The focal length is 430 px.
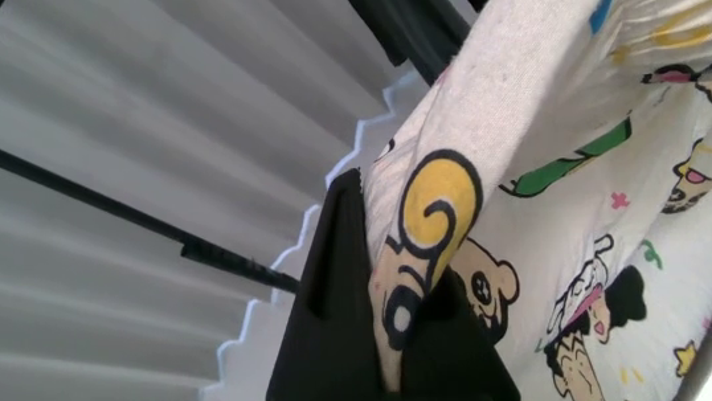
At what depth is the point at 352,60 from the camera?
151.8cm

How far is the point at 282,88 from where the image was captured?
4.596ft

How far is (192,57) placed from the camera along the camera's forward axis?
1.196 meters

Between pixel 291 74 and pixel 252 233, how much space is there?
580mm

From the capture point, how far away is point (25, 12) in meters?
0.910

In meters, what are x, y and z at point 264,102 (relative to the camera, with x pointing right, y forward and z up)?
(-0.301, 1.384, 0.319)

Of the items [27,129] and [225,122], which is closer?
[27,129]

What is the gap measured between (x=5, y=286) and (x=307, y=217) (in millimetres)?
967

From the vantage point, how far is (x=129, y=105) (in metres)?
1.141

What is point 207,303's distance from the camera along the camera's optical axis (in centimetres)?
152.9

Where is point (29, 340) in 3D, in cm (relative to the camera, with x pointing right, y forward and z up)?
(-93.2, 116.1, -40.2)

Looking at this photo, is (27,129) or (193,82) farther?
(193,82)

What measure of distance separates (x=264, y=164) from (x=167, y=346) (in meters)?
0.727

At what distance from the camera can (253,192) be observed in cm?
149.9

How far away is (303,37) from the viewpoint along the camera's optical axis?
136.5 centimetres

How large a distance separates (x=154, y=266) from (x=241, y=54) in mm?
729

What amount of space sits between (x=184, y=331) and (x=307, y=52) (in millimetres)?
1064

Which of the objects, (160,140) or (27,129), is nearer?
(27,129)

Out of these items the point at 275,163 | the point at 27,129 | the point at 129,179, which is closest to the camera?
the point at 27,129

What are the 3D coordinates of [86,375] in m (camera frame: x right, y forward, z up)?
(-0.846, 1.291, -0.550)

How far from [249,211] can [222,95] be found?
0.418m

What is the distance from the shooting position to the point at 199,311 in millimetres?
1516

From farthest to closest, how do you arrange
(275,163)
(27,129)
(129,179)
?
(275,163)
(129,179)
(27,129)
